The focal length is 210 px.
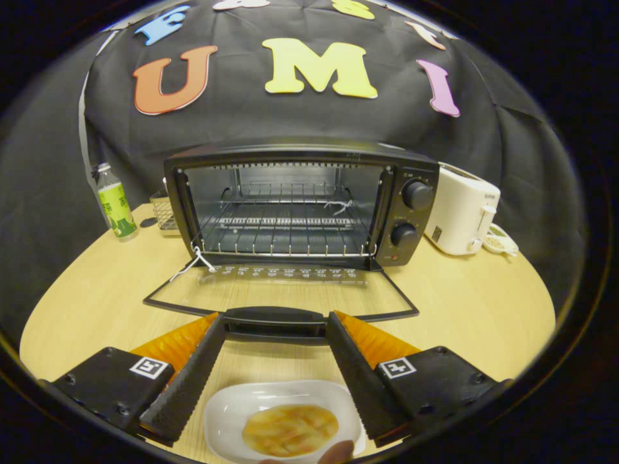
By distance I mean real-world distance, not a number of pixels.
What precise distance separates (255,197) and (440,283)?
40.3 cm

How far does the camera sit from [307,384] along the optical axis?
14.9 centimetres

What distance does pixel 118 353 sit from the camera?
4.8cm

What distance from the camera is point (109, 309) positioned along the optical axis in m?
0.18

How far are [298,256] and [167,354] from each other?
0.23 meters

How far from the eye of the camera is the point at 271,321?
136 millimetres

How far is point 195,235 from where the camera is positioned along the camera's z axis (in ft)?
0.85

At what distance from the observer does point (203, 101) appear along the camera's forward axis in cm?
43.6

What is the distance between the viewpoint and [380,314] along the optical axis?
9.49 inches

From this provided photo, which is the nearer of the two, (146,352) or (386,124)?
(146,352)

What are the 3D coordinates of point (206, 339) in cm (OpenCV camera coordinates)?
(-5.6, 7.0, 9.4)

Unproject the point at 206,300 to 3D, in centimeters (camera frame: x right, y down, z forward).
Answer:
(-13.2, 10.3, 23.8)

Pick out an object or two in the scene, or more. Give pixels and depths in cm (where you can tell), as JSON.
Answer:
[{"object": "small wire basket", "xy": [163, 209]}, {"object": "door handle", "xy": [275, 322], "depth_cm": 13.6}, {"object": "black toaster oven", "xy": [304, 207], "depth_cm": 40.9}, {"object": "golden pastry-like food", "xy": [291, 430]}, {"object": "green-labelled bottle", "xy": [115, 203], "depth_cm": 29.0}, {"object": "white toaster", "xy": [463, 212]}]

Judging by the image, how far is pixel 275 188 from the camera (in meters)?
0.44

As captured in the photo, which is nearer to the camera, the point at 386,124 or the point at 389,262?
the point at 389,262

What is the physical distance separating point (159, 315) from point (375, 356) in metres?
0.26

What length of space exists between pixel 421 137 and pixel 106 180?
88.0 cm
